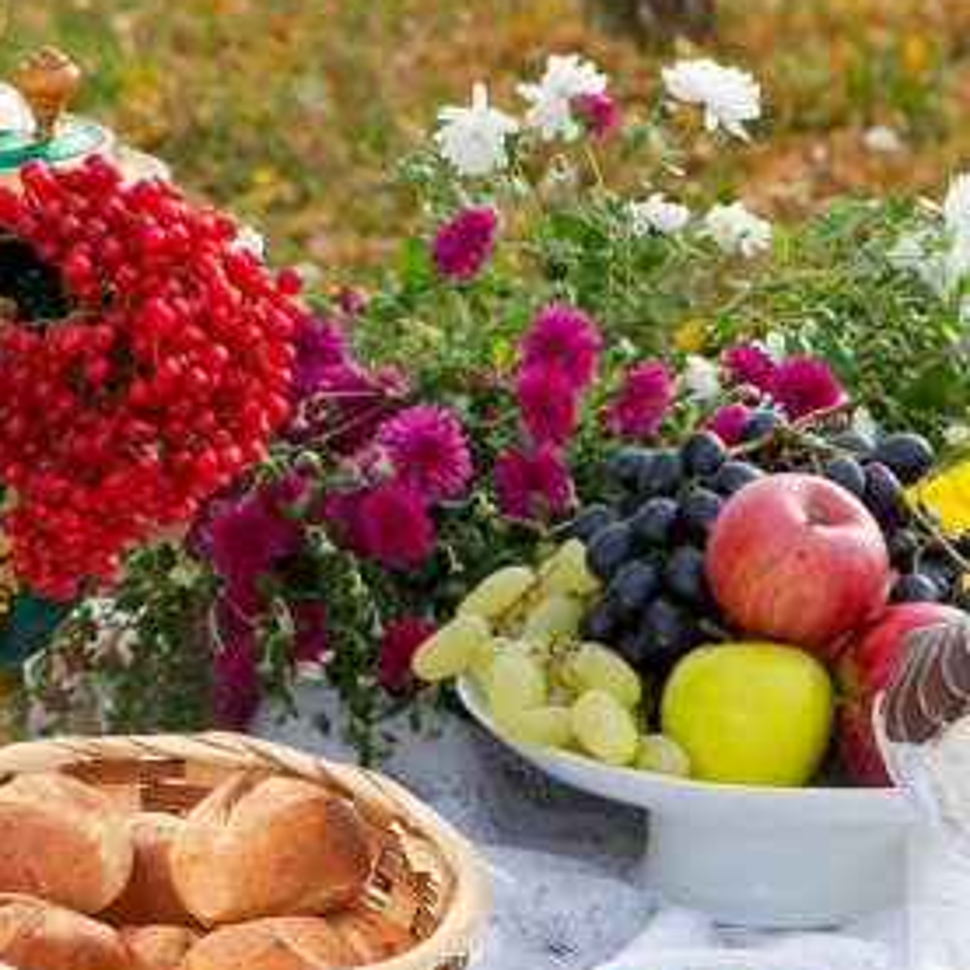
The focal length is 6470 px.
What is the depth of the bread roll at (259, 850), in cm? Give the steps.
Endpoints: (167, 857), (376, 857)
Physical size ≈ 7.5 cm
Size in the image = 376 - 167 = 209 px
Depth = focal length · physical size / size in the image = 6470 · 7.5 / 209 = 232.2 cm
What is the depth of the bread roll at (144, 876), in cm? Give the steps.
Endpoints: (147, 813), (147, 926)
Physical size ≈ 4.1 cm
Size in the image = 926 - 813 = 113 px
Depth = focal length · physical size / size in the image = 6470 · 4.1 / 113 = 234.8 cm
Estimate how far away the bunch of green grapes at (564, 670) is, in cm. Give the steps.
Endpoints: (565, 540), (682, 777)
Physical size ≈ 10.3 cm
Size in the image = √((682 - 565)² + (777 - 540)²) = 264 px
Depth = focal length · physical size / size in the image = 6470 · 10.3 / 264 = 252.4 cm
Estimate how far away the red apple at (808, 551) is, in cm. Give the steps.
Endpoints: (703, 561), (890, 561)
Physical size ≈ 7.2 cm
Size in the image = 890 - 703 = 187 px
Depth = focal length · physical size / size in the image = 6470 · 7.2 / 187 = 249.1 cm
